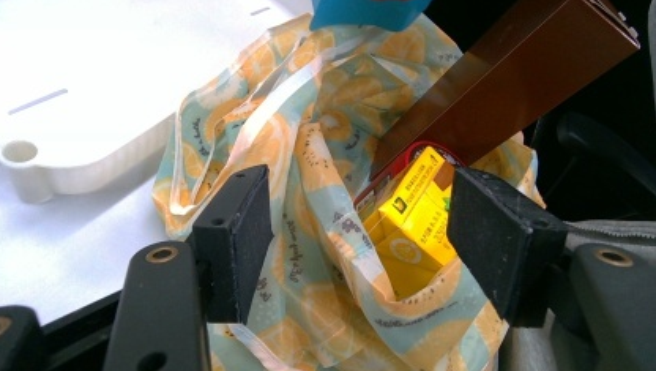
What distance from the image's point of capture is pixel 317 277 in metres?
0.17

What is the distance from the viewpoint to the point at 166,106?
0.25m

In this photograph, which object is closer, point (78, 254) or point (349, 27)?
point (78, 254)

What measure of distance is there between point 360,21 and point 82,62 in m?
0.20

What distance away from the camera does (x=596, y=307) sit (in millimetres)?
56

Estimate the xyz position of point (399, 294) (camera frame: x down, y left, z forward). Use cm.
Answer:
(5.3, -3.5, 16.7)

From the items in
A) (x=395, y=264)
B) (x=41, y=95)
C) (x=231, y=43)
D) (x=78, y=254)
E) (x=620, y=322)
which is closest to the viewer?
(x=620, y=322)

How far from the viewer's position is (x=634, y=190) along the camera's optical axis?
1.393 feet

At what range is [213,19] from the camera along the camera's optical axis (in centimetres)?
32.3

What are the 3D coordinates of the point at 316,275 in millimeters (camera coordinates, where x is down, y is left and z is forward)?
(44, 6, 168)

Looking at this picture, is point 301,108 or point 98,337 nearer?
point 98,337

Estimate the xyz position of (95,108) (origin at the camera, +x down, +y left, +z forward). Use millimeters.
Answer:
(-51, 154, 224)

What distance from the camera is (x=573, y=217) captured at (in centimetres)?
50.5

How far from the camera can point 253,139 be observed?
145 mm

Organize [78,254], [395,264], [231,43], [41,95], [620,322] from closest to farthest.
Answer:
1. [620,322]
2. [395,264]
3. [78,254]
4. [41,95]
5. [231,43]

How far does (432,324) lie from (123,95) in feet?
0.80

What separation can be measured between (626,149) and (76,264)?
600 mm

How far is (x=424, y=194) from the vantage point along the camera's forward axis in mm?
160

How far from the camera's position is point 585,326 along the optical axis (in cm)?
6.1

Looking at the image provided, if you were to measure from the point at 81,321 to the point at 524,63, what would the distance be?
0.752 ft

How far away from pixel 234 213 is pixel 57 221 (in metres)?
0.16

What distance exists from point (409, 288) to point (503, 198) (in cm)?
9.0

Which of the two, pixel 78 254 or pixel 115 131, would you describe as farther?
pixel 115 131
